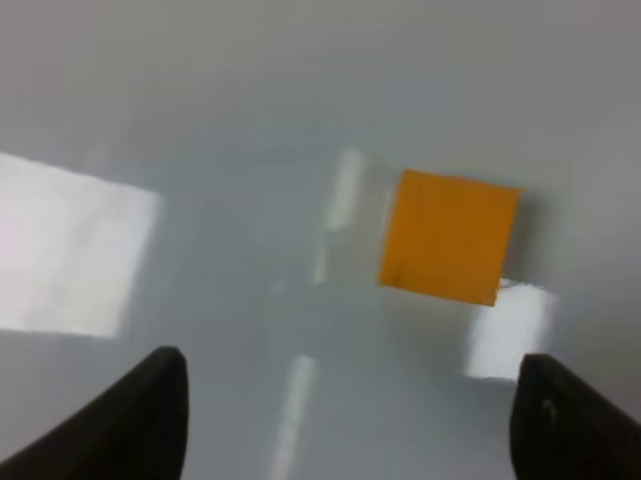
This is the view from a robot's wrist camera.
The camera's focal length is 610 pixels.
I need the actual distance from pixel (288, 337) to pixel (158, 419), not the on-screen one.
approx. 13.5 cm

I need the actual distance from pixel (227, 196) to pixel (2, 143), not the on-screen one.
approx. 10.3 cm

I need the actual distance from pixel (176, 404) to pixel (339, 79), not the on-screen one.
approx. 17.6 cm

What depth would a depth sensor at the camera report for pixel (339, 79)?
approx. 25.7 cm

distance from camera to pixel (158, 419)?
approx. 10.7 cm

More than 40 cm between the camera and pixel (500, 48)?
no

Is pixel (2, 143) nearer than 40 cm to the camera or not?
yes

